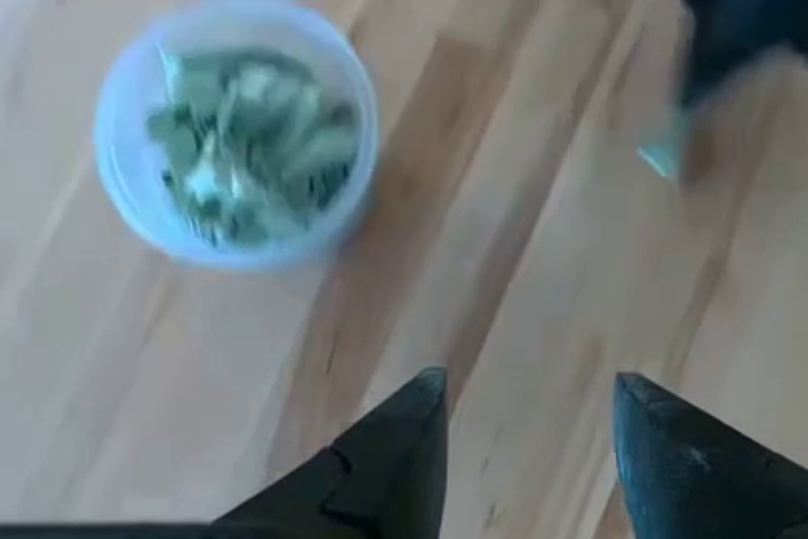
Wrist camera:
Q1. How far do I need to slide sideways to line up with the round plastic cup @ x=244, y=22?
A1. 4.1 inches to the left

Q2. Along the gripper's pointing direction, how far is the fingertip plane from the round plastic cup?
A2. 6.6 inches

